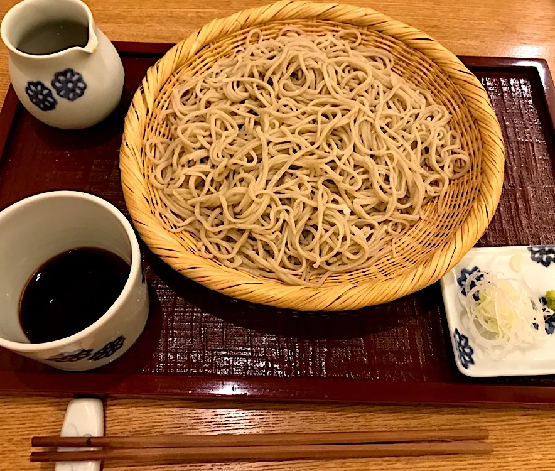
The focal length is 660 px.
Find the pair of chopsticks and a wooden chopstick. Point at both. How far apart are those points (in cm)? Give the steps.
Pair of chopsticks: at (266, 447), depth ≈ 32.6 cm
Wooden chopstick: at (266, 453), depth ≈ 32.4 cm
Offset in the image plane ≈ 0.3 cm
Depth offset = 32.6 - 32.4 = 0.2 cm
Distance = √(offset in the image plane² + depth offset²) = √(0.3² + 0.2²) = 0.4 cm
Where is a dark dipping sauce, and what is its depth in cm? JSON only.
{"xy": [71, 293], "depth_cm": 34.0}
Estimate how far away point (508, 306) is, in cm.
34.8
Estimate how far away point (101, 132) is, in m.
0.414
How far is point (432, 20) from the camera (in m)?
0.485
